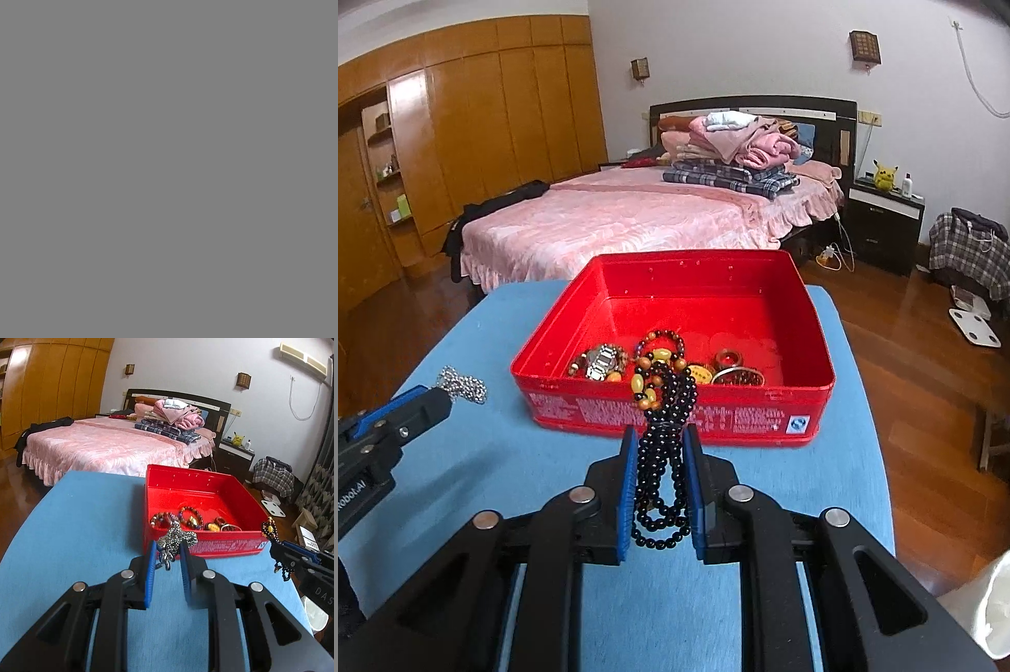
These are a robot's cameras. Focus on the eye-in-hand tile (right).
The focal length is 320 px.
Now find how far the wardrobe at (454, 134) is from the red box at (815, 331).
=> ~3.27 m
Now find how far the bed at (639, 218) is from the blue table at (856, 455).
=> ~0.89 m
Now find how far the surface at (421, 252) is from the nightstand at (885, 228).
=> ~3.73 m
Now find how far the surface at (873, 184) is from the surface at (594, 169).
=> ~2.92 m
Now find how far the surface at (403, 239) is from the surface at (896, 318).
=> ~3.79 m
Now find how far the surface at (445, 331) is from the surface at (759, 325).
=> ~1.82 m
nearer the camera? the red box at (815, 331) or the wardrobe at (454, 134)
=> The red box
